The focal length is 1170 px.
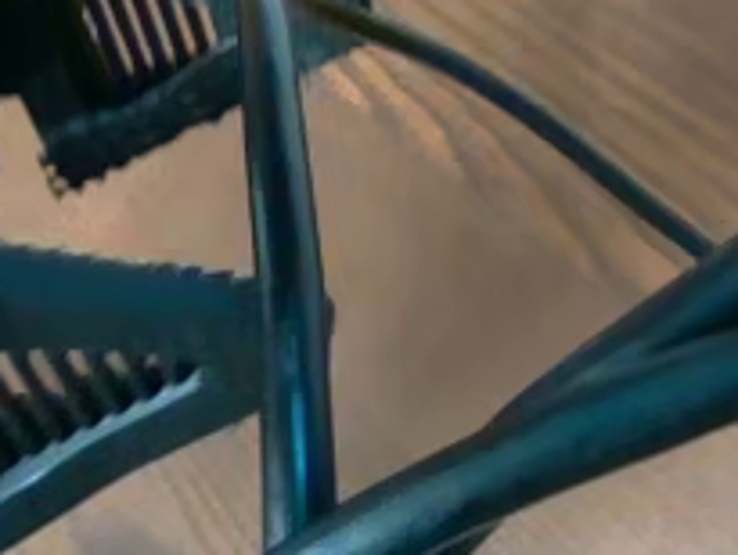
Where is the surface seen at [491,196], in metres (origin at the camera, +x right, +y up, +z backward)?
(0.046, 0.031, -0.461)

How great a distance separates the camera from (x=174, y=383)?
0.151 metres

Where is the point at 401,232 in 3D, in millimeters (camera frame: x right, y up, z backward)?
(12, 18, -477)

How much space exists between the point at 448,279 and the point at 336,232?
0.060 m

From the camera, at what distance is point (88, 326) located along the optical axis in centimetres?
13.9

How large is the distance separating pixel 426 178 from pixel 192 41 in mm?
266

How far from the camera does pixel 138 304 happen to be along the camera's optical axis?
139 millimetres

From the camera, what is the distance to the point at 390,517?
0.084m

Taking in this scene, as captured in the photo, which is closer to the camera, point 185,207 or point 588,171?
point 588,171

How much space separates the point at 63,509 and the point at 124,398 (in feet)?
0.069

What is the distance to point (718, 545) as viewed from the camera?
37.1cm

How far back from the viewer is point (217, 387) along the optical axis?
0.487 feet

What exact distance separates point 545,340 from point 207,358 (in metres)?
0.294

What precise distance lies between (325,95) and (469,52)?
7.0cm

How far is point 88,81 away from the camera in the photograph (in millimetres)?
224

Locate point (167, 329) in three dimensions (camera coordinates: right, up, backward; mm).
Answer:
(-25, -6, -141)

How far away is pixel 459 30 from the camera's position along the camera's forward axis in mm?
500

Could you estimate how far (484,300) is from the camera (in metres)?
0.446

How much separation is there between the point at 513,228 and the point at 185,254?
162mm
